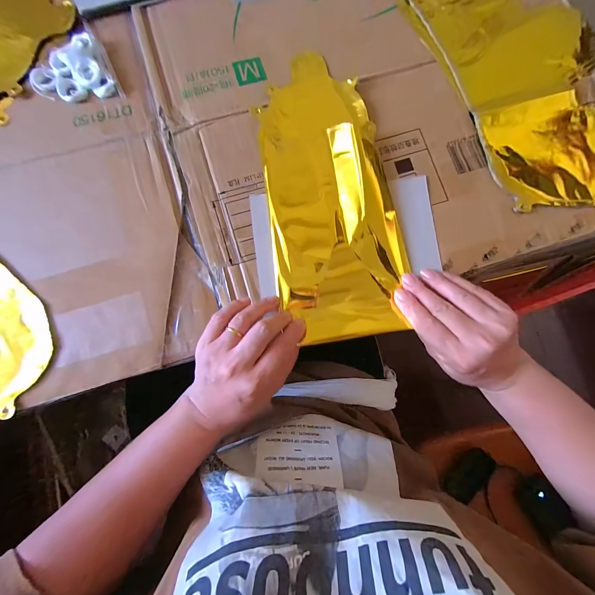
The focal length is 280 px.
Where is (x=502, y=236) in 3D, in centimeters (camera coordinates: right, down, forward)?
(22.2, -6.6, 30.7)

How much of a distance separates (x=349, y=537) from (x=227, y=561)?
3.08 inches

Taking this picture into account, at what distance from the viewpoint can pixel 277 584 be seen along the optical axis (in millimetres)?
159

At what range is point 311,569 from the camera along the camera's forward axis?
17.1 cm

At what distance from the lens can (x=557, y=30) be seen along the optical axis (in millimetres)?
339

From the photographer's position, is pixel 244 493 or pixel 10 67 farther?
pixel 10 67

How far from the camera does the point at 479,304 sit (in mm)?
252

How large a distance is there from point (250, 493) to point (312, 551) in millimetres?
56

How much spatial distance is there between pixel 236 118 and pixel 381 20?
0.741ft

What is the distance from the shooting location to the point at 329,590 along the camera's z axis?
0.165 m

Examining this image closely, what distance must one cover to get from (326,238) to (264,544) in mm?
252

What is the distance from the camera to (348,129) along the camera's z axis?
296mm

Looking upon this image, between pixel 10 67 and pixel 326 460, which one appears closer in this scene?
pixel 326 460

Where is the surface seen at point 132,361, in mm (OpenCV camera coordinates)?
(-157, 61, 271)

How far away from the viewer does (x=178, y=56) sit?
33.1 centimetres

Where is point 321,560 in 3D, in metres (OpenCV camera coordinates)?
(0.015, 0.164, 0.176)

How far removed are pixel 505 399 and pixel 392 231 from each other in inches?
7.91

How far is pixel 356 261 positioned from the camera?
0.977 feet

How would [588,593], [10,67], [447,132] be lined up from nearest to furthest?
[588,593], [447,132], [10,67]

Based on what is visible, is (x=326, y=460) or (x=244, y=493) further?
(x=326, y=460)

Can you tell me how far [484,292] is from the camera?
0.265 metres

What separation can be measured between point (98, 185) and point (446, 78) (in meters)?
0.407

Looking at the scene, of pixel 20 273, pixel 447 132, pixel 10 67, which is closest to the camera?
pixel 20 273
